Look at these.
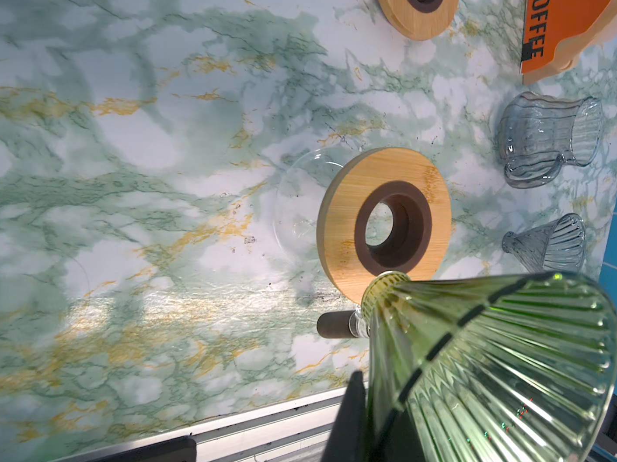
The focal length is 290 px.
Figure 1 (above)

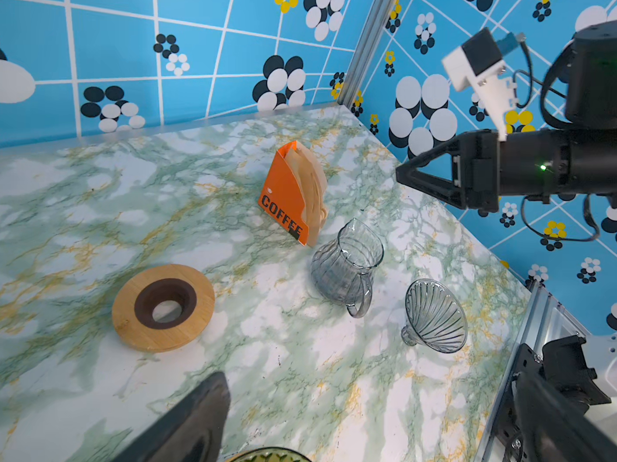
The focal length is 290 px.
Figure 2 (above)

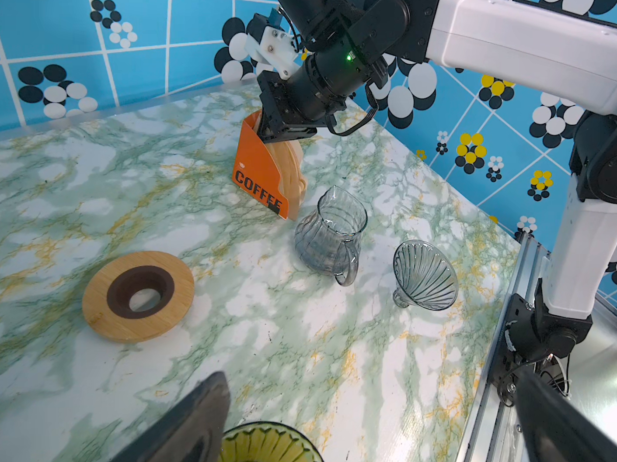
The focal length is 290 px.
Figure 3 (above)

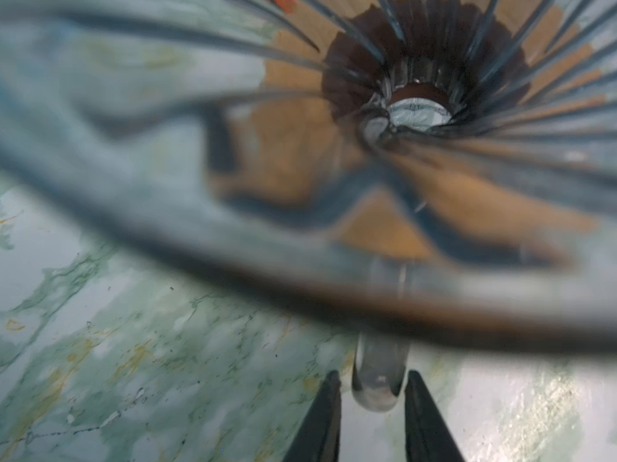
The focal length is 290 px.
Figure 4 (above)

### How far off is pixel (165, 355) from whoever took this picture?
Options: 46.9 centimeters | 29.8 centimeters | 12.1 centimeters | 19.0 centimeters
19.0 centimeters

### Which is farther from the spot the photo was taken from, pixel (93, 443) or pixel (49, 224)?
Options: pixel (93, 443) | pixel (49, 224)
pixel (49, 224)

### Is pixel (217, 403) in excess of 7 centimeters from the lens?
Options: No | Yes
Yes

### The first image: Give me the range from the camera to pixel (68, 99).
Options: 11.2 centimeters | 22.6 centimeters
22.6 centimeters

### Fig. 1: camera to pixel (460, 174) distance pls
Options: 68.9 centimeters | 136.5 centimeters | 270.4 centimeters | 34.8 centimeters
34.8 centimeters

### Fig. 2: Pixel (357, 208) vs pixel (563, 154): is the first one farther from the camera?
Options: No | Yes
Yes

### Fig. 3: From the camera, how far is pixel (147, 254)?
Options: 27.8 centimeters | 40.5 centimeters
40.5 centimeters

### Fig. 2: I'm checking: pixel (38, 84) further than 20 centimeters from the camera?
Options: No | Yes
Yes

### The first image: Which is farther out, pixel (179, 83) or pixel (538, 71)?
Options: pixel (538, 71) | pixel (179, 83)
pixel (538, 71)

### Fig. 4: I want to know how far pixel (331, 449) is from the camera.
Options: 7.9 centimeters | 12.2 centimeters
7.9 centimeters

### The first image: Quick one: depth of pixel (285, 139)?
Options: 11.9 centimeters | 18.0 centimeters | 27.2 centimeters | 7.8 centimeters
27.2 centimeters

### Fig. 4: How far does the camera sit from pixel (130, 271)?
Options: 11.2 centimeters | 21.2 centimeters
21.2 centimeters

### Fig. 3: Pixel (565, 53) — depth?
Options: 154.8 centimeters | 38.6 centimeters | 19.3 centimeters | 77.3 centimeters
19.3 centimeters

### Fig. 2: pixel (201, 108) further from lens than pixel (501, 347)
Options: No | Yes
Yes

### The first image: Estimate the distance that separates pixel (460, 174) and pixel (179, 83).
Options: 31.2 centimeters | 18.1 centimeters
31.2 centimeters

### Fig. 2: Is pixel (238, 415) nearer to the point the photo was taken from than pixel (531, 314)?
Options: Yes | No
Yes

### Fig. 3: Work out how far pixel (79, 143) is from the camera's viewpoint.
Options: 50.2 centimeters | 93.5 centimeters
50.2 centimeters

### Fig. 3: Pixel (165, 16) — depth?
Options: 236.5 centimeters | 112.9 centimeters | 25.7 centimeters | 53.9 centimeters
53.9 centimeters

